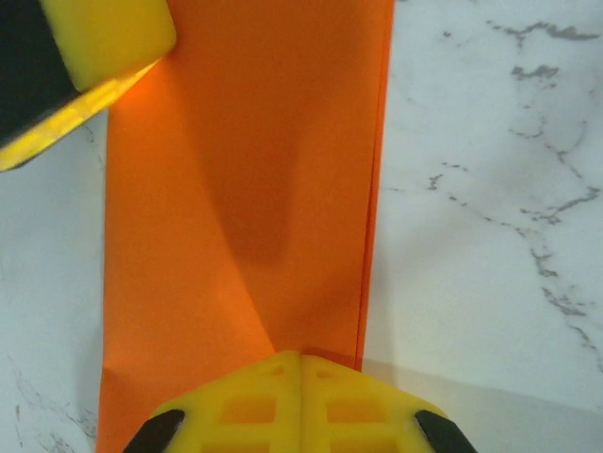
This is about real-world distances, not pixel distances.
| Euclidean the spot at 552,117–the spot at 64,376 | 17.3 cm |
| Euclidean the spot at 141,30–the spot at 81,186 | 6.2 cm |
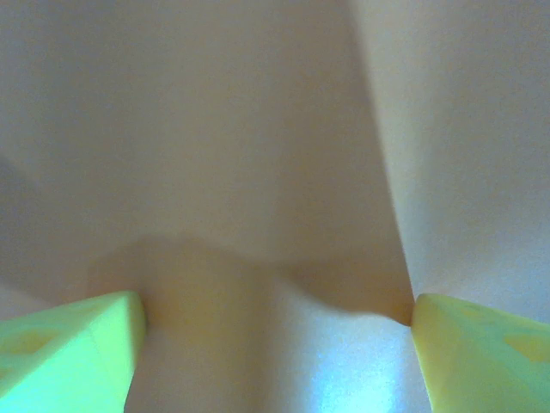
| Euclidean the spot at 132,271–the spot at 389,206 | 6.8 cm |
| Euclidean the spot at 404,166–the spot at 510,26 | 3.8 cm |
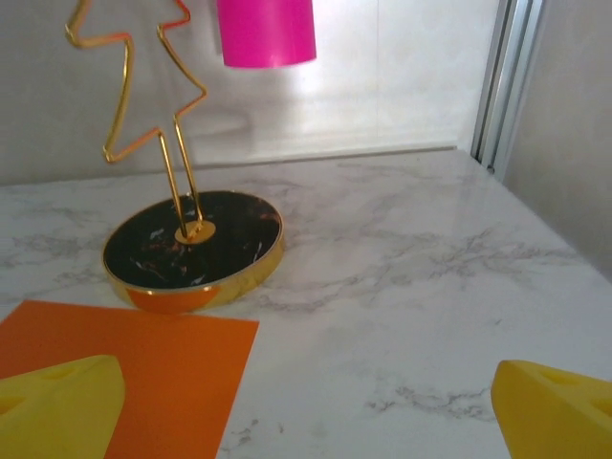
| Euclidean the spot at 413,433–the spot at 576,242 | 29.1 cm |
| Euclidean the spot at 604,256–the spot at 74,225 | 51.6 cm |
